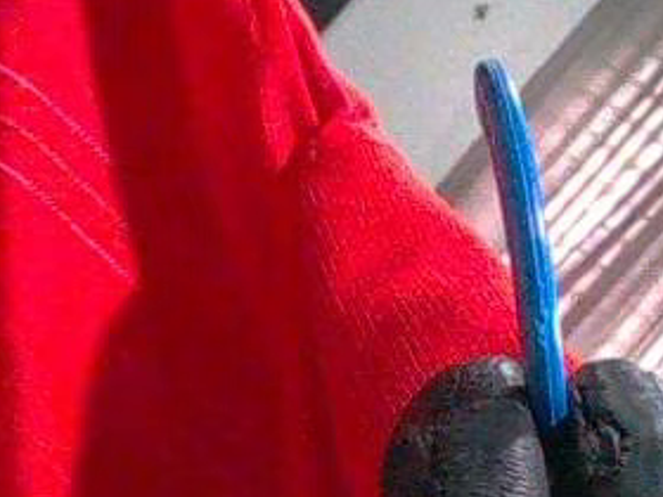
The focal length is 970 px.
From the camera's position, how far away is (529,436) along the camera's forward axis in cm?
7.5

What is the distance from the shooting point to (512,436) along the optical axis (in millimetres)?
73

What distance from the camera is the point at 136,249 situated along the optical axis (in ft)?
0.604

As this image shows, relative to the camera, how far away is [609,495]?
68mm

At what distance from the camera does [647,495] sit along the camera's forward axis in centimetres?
6.6

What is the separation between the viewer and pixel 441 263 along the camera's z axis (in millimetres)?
140

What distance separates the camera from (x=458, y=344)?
120 mm

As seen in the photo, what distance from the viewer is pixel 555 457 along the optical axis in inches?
3.07

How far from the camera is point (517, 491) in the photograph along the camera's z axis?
67mm
